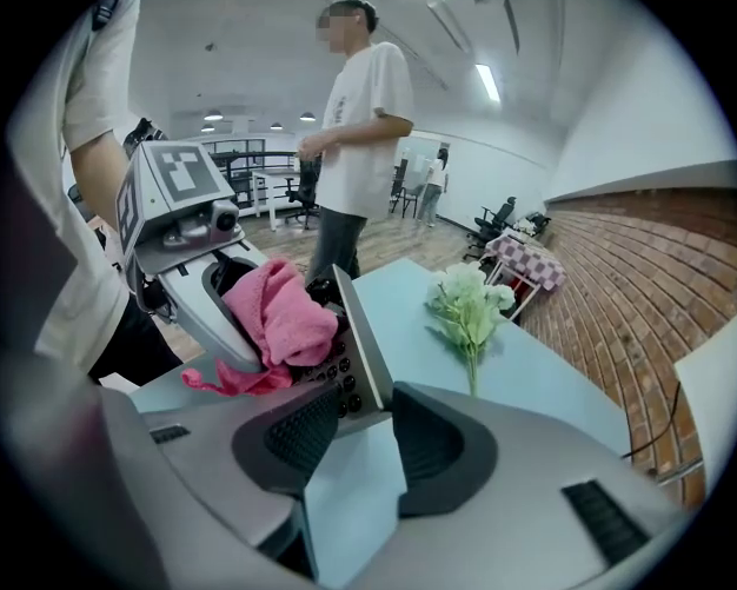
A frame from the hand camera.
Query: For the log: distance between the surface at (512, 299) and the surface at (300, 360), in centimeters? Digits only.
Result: 31.8
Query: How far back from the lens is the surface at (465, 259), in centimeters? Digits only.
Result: 242.1
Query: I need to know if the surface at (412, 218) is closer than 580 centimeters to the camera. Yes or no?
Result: yes
